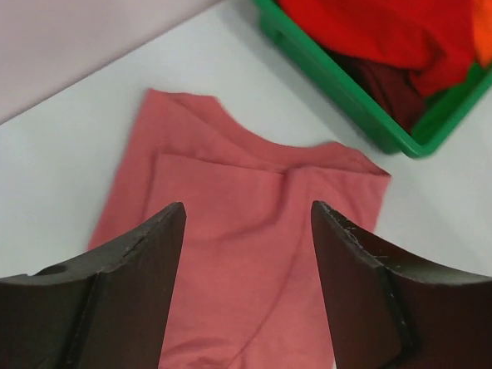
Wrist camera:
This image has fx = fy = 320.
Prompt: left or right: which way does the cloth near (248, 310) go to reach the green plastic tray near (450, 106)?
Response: Right

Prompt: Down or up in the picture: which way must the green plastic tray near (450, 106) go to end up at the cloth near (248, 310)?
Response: Down

